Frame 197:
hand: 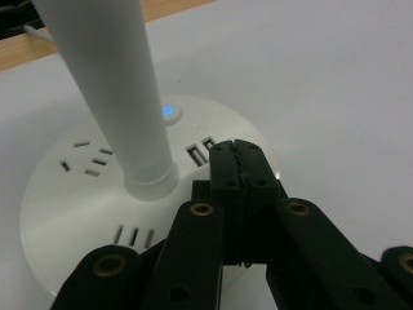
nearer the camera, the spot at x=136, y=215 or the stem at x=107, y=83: the stem at x=107, y=83
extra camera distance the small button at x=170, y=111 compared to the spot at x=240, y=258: 6.4 centimeters
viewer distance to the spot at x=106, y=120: 8.4 centimeters
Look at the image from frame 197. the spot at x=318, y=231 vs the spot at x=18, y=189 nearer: the spot at x=318, y=231
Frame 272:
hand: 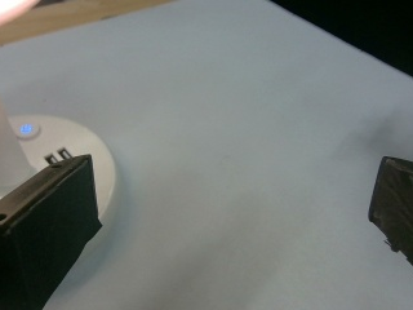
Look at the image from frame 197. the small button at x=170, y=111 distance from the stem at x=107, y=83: 7.5 centimeters
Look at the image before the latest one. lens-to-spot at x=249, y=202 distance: 7.9 centimeters
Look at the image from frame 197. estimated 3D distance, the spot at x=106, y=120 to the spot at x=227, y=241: 5.1 centimeters
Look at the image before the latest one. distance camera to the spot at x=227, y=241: 7.9 centimeters
